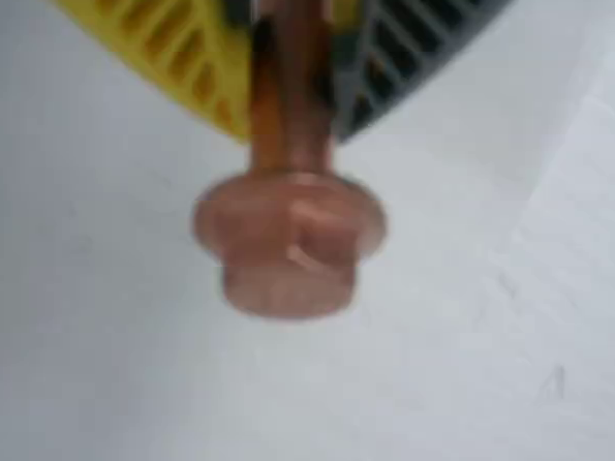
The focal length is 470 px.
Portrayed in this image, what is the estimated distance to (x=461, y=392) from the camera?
0.214 m

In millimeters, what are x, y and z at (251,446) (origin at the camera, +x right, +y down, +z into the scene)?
(-24, 94, 206)

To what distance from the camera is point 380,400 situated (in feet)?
0.694

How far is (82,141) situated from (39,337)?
0.295 ft

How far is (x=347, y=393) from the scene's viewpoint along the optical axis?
0.211m

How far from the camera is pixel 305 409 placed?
0.686 ft

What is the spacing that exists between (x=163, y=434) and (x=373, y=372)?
9.6cm

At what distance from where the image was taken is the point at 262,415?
8.18 inches

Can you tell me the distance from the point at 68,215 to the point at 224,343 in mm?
92

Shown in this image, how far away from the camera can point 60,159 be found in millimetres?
214

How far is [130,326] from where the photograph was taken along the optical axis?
8.21 inches

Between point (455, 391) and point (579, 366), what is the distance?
5.9cm

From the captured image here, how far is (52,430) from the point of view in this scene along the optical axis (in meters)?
0.202

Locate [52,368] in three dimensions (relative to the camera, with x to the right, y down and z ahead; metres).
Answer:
(-0.112, 0.060, 0.205)

